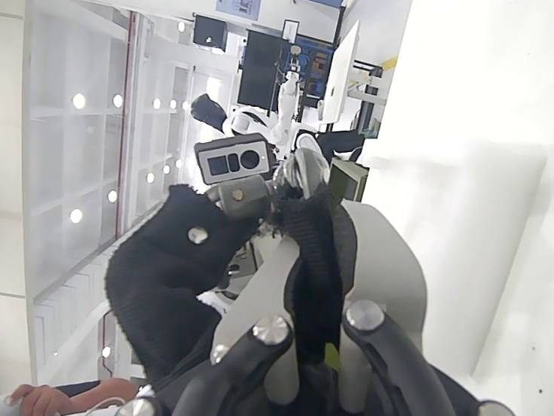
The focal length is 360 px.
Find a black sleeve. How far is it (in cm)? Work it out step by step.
Pixel: (157, 275)
Edges: (139, 358), (202, 195)
Apparent size = √((202 − 139)² + (358 − 195)²) = 175 px
Physical size ≈ 5.4 cm
Distance = focal length × physical size / apparent size = 360 × 5.4 / 175 = 11.1 cm
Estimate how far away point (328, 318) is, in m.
0.12
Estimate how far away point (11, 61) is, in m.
3.79
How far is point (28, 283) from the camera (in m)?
4.21
